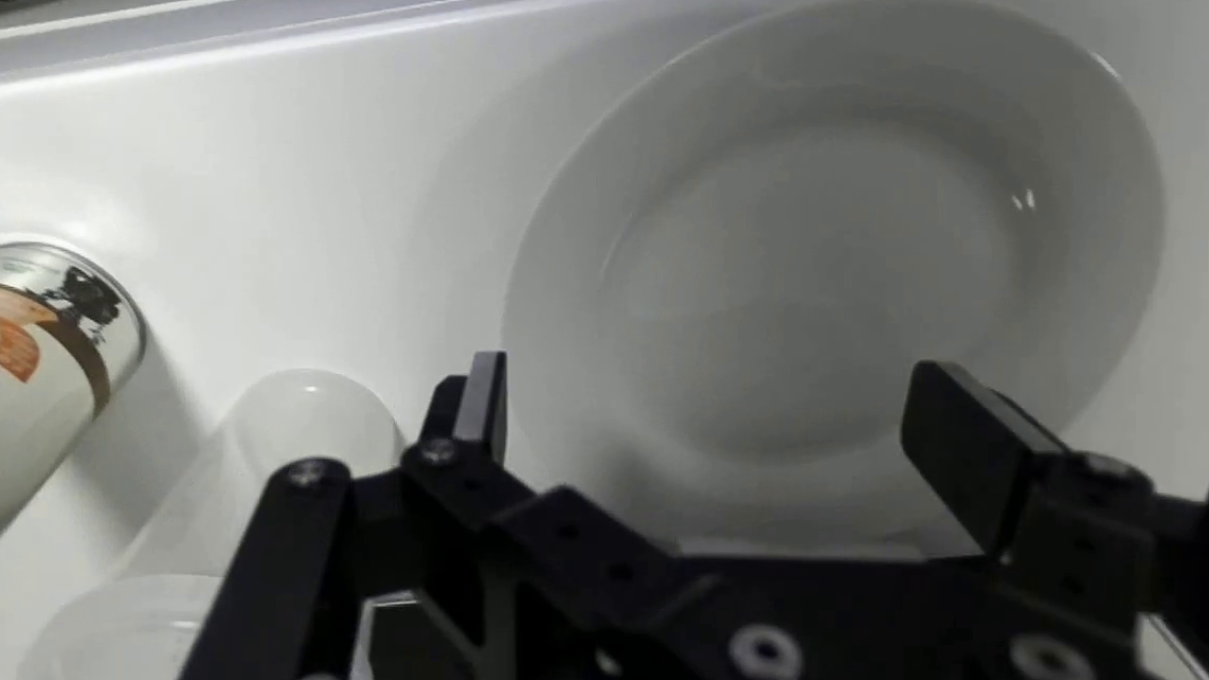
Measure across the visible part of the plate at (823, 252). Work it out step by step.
True size: about 24.2 cm
Opposite edges: (515, 266), (1154, 281)
Size in pixels = sqrt((1154 - 515)^2 + (281 - 266)^2) = 639 px
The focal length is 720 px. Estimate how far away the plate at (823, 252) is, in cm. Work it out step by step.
Distance from the camera = focal length * true size / size in pixels = 720 * 24.2 / 639 = 27.3 cm
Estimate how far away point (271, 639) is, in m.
0.081
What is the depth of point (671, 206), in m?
0.268
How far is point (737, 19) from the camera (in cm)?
23.9
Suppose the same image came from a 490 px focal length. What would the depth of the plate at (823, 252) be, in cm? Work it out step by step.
Distance from the camera = focal length * true size / size in pixels = 490 * 24.2 / 639 = 18.6 cm
